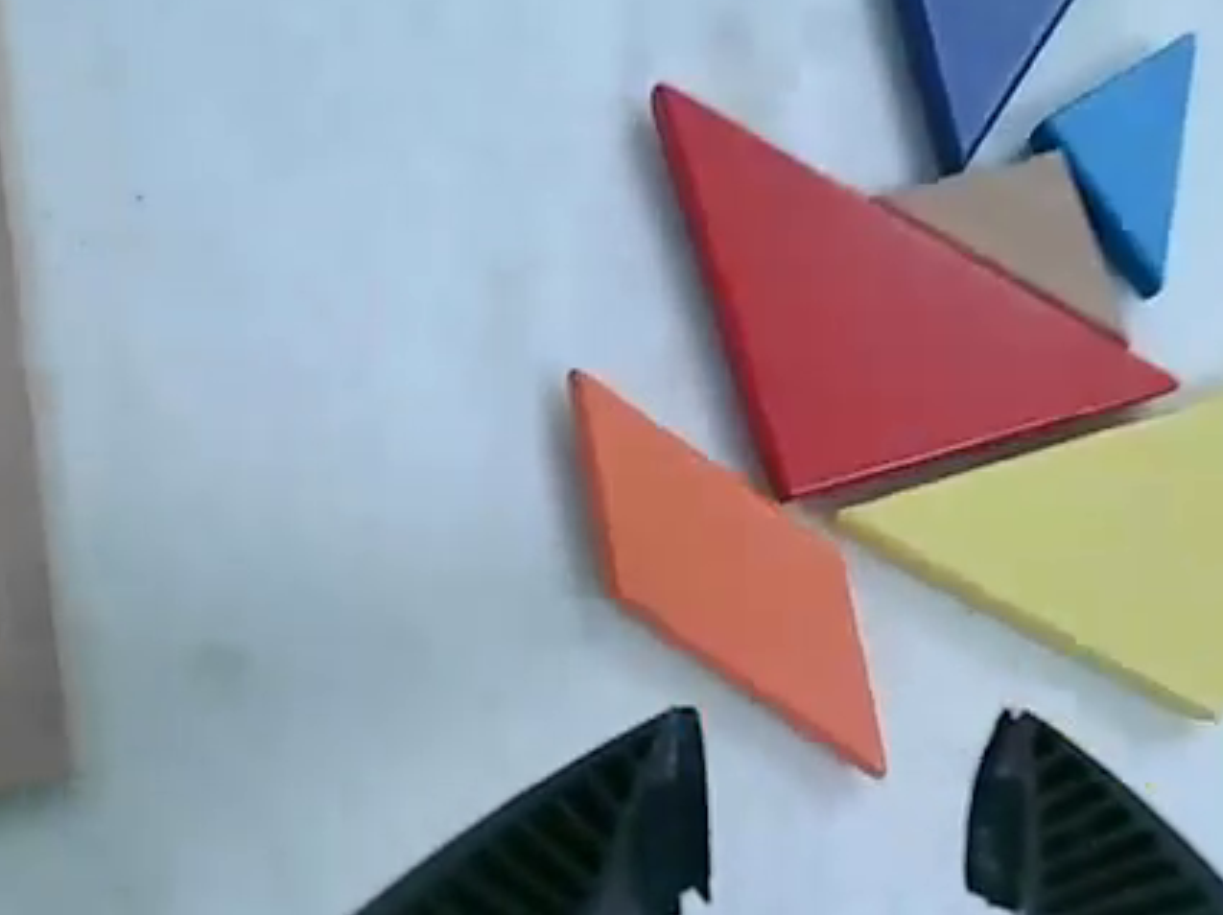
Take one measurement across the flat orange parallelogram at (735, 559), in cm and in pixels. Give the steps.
Real size ≈ 2.8 cm
Edge pixels: (675, 647), (774, 505)
Size in pixels = √((774 - 675)² + (647 - 505)²) = 173 px
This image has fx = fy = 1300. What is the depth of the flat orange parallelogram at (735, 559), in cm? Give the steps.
Distance = focal length · real size / size in pixels = 1300 · 2.8 / 173 = 21.0 cm
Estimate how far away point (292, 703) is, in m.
0.194
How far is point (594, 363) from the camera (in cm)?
21.0
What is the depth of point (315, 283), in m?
0.201
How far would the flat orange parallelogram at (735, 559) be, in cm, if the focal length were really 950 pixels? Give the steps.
Distance = focal length · real size / size in pixels = 950 · 2.8 / 173 = 15.4 cm
